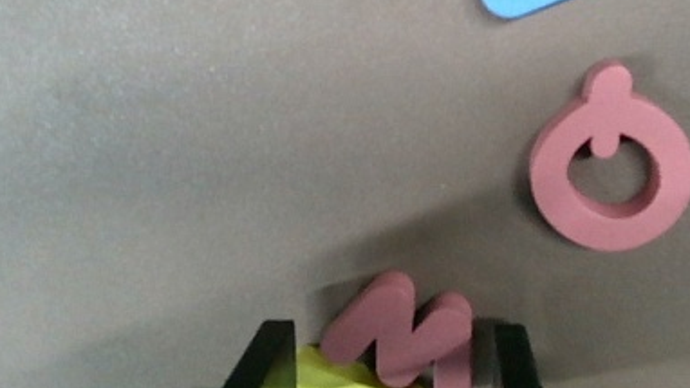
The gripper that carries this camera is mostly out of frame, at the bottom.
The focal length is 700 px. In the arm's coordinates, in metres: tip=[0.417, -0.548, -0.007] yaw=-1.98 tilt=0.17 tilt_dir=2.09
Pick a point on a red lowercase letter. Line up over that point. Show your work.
Red lowercase letter: at (401, 340)
Spot straight below the gripper: (391, 380)
Error right in the image ≈ 0.004 m
Error up in the image ≈ 0.015 m
Image right, in the arm's axes = (cos(yaw), sin(yaw)) = (cos(-1.98), sin(-1.98)) = (-0.398, -0.917)
Image up, in the arm's axes = (-sin(yaw), cos(yaw)) = (0.917, -0.398)
Move = error right × image right + error up × image up = 0.004 × (-0.398, -0.917) + 0.015 × (0.917, -0.398) = (0.012, -0.010) m
Goal = tip + move = (0.417, -0.548) + (0.012, -0.010) = (0.429, -0.558) m
Length of the move = √(0.012² + (-0.010)²) = 0.016 m
Lined up already (within 0.02 m)? 0.016 < 0.02, so yes
